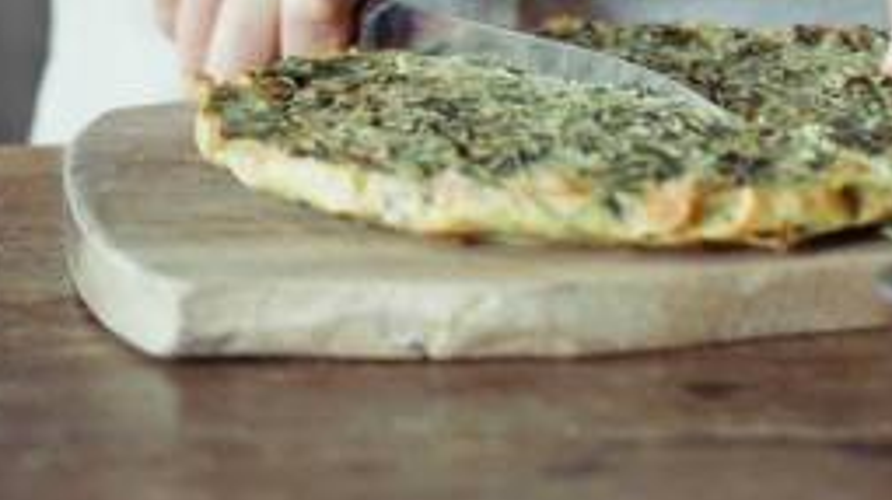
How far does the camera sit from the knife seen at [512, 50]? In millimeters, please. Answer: It's roughly 1474 mm from the lens.
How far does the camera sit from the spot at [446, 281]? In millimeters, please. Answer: It's roughly 1267 mm from the lens.
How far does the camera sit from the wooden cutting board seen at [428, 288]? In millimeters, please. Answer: It's roughly 1262 mm from the lens.
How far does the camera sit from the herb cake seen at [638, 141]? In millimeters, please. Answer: It's roughly 1363 mm from the lens.
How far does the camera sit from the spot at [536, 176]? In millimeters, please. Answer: It's roughly 1315 mm from the lens.
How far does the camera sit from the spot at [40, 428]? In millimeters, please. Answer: It's roughly 1201 mm from the lens.
